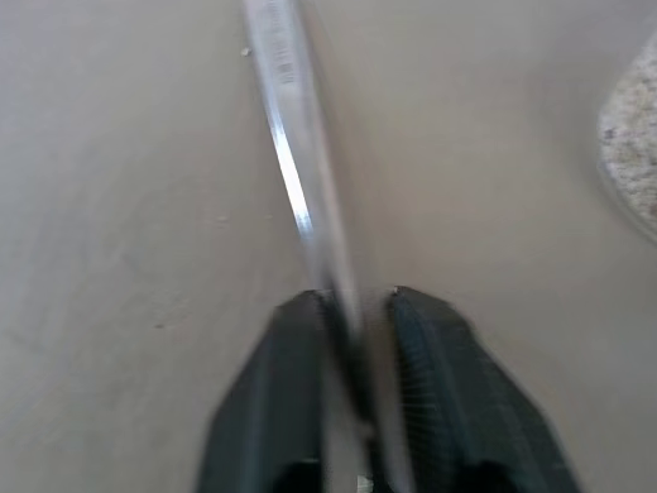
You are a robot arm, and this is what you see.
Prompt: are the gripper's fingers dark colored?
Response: yes, they're dark.

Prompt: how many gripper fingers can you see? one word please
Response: two

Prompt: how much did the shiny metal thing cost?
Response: i can't tell its price from a photo.

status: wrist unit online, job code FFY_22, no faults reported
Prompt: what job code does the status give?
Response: the job code is FFY_22.

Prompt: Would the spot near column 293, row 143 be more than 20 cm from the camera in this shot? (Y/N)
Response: N.

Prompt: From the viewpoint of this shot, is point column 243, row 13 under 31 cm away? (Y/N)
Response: Y.

